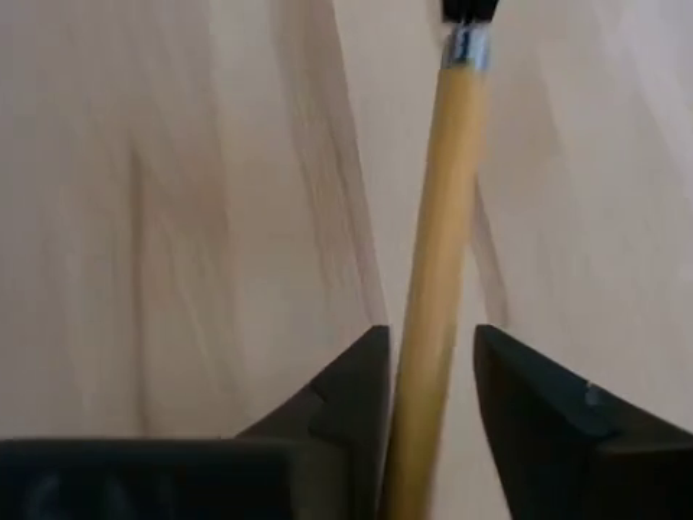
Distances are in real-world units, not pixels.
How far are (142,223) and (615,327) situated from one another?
0.563ft

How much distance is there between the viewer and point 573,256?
0.177m

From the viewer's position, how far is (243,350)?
13.7cm

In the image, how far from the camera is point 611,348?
17.0cm

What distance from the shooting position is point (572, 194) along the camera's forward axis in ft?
0.610

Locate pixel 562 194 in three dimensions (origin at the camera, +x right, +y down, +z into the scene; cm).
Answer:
(8.9, -2.7, 18.4)

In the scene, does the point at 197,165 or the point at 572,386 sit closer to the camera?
the point at 572,386

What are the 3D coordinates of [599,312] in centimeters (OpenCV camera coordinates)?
(9.9, 2.1, 17.3)

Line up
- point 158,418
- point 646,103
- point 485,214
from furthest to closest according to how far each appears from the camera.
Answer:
point 646,103, point 485,214, point 158,418

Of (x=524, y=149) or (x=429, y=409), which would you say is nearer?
(x=429, y=409)

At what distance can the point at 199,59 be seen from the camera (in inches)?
6.26

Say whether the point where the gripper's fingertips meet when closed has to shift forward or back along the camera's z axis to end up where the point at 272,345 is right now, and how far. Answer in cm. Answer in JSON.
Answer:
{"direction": "forward", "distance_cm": 3.1}

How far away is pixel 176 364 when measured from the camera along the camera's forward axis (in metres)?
0.132

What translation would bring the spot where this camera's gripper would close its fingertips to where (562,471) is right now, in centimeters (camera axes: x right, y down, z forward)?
(0.9, 1.1, -4.6)

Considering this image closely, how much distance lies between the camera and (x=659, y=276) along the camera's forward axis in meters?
0.186

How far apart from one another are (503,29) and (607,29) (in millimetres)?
66

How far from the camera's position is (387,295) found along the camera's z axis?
0.153 m

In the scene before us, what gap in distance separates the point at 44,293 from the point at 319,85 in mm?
107

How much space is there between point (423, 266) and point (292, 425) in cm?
3.4

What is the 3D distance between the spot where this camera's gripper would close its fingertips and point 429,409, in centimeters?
3.4

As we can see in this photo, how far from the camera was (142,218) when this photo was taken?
0.140m

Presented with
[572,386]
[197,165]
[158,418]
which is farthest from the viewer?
[197,165]

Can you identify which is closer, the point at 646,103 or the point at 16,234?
the point at 16,234

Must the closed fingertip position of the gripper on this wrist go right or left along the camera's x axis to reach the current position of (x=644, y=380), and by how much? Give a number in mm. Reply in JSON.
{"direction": "right", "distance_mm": 95}

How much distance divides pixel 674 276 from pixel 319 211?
15.6cm

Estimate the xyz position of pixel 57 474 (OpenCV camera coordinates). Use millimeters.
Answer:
(-22, 16, 37)
